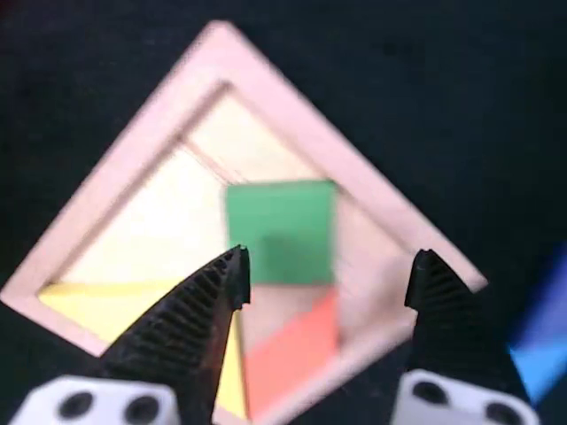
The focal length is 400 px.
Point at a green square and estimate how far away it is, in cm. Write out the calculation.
Pixel: (281, 232)
Opposite edges: (227, 230), (332, 232)
Size in the image = sqrt((332 - 227)^2 + (232 - 230)^2) = 105 px
True size ≈ 3.6 cm
Distance = focal length * true size / size in the image = 400 * 3.6 / 105 = 13.7 cm
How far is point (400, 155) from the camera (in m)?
0.13
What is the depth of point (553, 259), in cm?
14.8
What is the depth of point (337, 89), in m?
0.12
